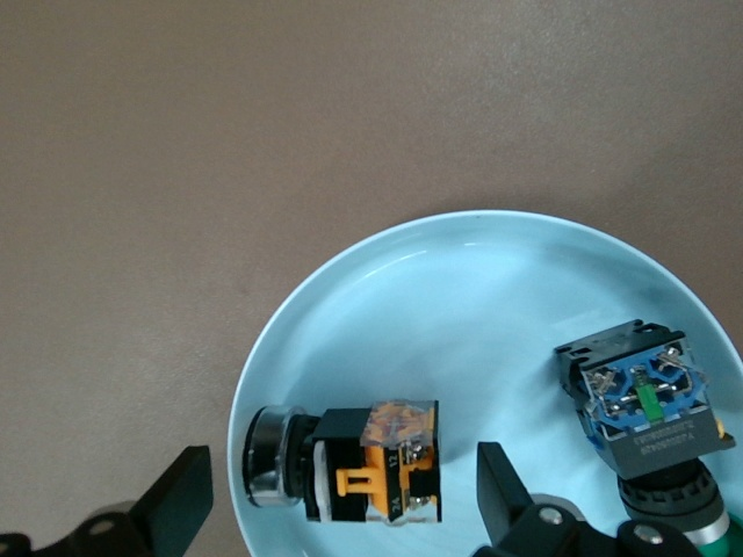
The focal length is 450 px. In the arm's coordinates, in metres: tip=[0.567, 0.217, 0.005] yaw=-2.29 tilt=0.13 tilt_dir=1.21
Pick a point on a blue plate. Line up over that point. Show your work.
Blue plate: at (449, 308)
Going straight down, the gripper lands at: (346, 453)
Offset right in the picture ≈ 0.037 m
Offset up in the picture ≈ 0.051 m
Picture right, in the arm's axes = (cos(yaw), sin(yaw)) = (cos(-2.29), sin(-2.29)) = (-0.659, -0.752)
Picture up, in the arm's axes = (-sin(yaw), cos(yaw)) = (0.752, -0.659)
Move = offset right × picture right + offset up × picture up = 0.037 × (-0.659, -0.752) + 0.051 × (0.752, -0.659) = (0.014, -0.061) m
Target = tip + move = (0.567, 0.217) + (0.014, -0.061) = (0.581, 0.156) m
Distance to move = √(0.014² + (-0.061)²) = 0.063 m
Lined up to begin with (within 0.02 m)? 0.063 ≥ 0.02, so no
